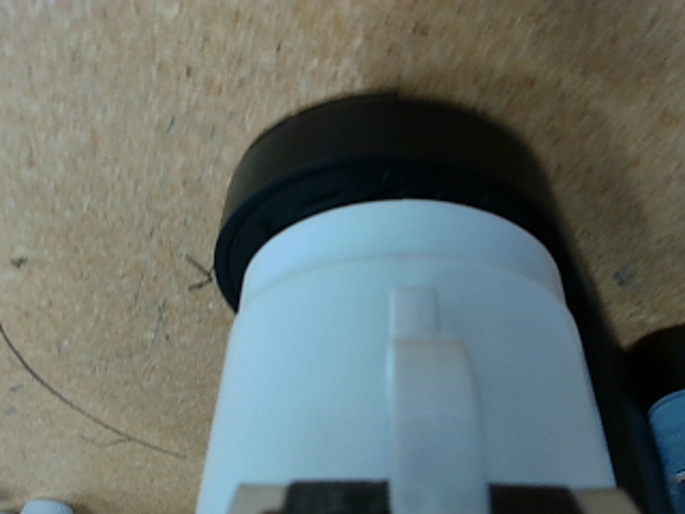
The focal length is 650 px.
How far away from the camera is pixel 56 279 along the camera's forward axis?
27.9cm

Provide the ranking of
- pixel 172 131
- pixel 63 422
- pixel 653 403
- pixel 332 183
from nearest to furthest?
pixel 332 183 < pixel 172 131 < pixel 653 403 < pixel 63 422

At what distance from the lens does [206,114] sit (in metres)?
0.210

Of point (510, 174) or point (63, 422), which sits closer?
point (510, 174)

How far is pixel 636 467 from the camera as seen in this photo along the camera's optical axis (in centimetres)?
20.2

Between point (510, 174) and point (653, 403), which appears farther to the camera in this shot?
point (653, 403)

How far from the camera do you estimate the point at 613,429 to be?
0.211 m

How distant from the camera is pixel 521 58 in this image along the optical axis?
0.626ft

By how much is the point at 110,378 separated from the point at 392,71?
0.234 m

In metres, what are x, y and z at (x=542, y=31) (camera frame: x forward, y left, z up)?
(0.184, -0.053, 0.063)

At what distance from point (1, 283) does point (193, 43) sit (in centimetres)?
15.7

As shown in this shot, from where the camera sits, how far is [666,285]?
0.267m

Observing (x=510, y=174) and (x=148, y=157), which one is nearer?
(x=510, y=174)

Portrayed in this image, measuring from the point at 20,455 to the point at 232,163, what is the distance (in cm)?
30.8

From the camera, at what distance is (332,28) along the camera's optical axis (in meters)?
0.186

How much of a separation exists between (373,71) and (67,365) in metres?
0.231

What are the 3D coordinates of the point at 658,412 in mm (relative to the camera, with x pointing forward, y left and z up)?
(278, -128, -66)

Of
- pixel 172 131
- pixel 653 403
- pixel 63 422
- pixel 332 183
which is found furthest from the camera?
pixel 63 422

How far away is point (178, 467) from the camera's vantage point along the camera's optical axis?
42.9 cm

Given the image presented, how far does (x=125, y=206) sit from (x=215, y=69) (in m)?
0.073

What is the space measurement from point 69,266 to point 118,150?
74 mm

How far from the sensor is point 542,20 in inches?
7.15

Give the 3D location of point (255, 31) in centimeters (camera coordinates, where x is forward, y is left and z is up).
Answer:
(18.7, 2.8, 6.4)
